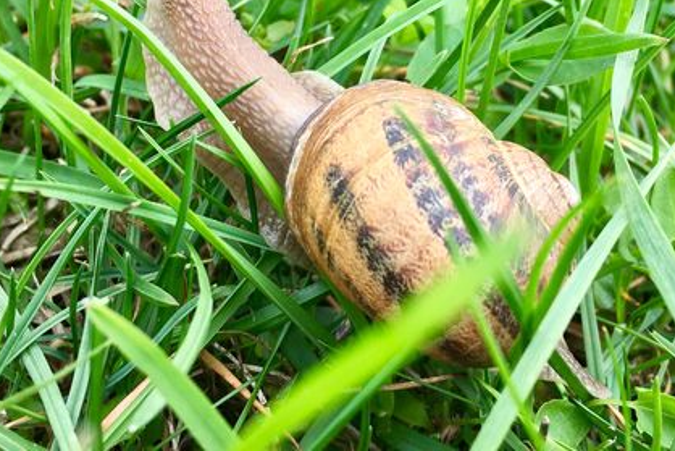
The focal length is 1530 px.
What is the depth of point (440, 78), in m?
0.19
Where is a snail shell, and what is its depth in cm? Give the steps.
Location: (412, 207)
Opposite edges: (296, 146), (554, 265)
Size in the image = √((554 - 296)² + (265 - 146)²) = 284 px
Real size ≈ 3.1 cm
Distance = focal length × real size / size in the image = 1530 × 3.1 / 284 = 16.7 cm
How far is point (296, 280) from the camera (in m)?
0.18
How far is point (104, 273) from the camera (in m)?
0.18
